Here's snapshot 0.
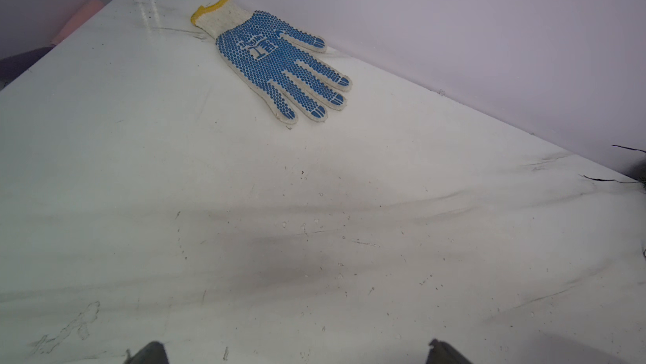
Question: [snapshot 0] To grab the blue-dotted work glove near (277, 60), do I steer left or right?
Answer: Left.

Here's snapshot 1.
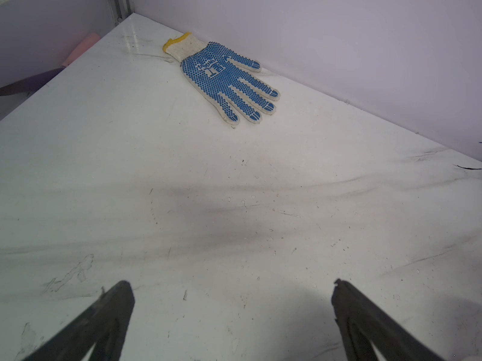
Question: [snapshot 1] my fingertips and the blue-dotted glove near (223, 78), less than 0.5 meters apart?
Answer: Yes.

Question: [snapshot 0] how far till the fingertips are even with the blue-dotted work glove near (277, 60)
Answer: Approximately 0.334 meters.

